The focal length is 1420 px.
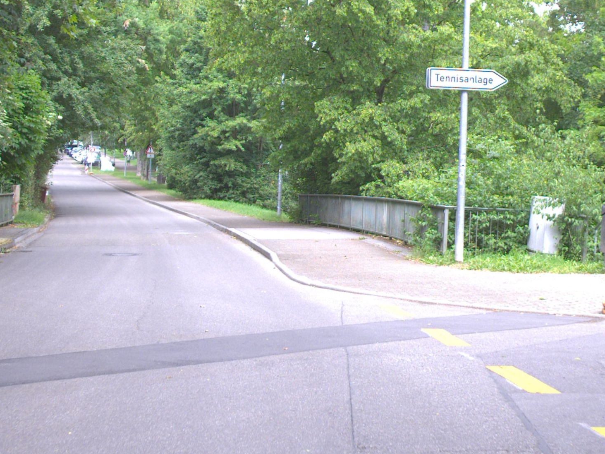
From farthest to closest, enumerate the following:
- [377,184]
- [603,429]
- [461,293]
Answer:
[377,184], [461,293], [603,429]

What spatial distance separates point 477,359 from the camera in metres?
12.7

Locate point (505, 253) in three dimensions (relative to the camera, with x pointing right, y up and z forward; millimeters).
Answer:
(3596, -469, 25048)

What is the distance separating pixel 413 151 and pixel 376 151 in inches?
49.7

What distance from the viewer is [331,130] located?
42226mm

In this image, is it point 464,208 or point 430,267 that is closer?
point 430,267

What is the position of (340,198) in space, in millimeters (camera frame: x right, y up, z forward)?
(1152, 862, 43227)

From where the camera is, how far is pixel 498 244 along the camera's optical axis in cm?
2633

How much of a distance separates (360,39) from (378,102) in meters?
3.72

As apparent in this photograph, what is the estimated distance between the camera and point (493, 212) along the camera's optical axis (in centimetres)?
2588

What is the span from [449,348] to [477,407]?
3.23 metres

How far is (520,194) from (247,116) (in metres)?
50.8

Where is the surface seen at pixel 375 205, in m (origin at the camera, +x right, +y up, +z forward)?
(1.90, 0.56, 36.89)

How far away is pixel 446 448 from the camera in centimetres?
846

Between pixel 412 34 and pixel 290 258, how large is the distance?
1502 centimetres

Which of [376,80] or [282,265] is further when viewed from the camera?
[376,80]

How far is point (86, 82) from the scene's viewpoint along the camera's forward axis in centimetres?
5487

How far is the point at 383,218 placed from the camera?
35.6m

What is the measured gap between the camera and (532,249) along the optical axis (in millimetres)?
25109

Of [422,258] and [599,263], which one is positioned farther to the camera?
[422,258]

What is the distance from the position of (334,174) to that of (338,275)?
23.9m

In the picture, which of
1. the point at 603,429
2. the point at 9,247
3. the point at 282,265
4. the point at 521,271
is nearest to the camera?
the point at 603,429

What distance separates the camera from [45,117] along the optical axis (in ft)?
153
